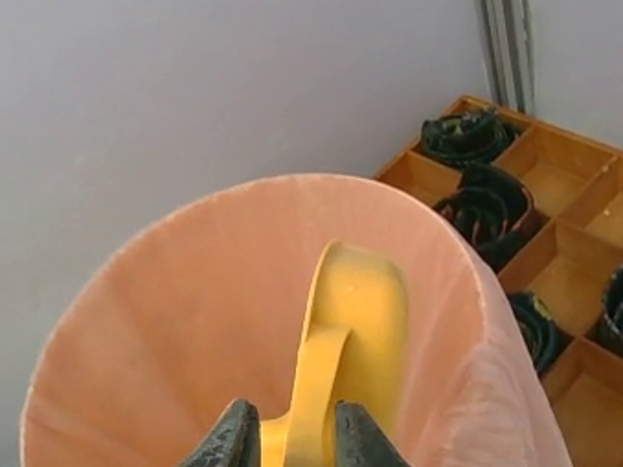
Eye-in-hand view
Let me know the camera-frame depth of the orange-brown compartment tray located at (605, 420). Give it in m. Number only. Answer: 0.490
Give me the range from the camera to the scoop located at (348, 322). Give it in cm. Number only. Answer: 21.1
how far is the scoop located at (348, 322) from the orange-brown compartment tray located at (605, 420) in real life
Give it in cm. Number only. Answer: 35.6
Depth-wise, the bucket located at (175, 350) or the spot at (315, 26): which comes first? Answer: bucket located at (175, 350)
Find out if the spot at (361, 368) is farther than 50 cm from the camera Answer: no
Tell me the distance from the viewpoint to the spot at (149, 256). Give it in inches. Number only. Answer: 16.4
